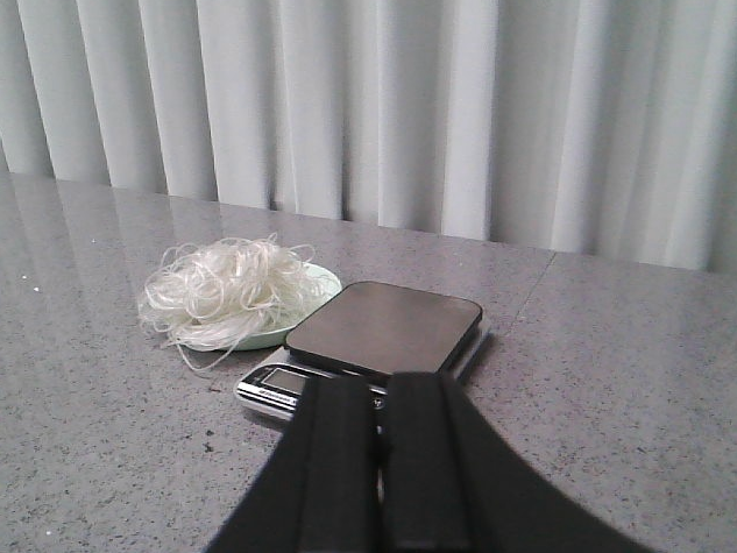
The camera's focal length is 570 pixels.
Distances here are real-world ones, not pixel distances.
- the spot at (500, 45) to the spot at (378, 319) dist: 39.9 cm
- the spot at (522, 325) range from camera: 56.3 cm
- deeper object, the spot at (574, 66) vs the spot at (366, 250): the spot at (366, 250)
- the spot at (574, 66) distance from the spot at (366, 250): 33.1 cm
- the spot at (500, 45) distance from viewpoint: 69.1 cm
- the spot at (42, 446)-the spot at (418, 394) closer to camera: the spot at (418, 394)
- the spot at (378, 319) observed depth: 50.0 cm
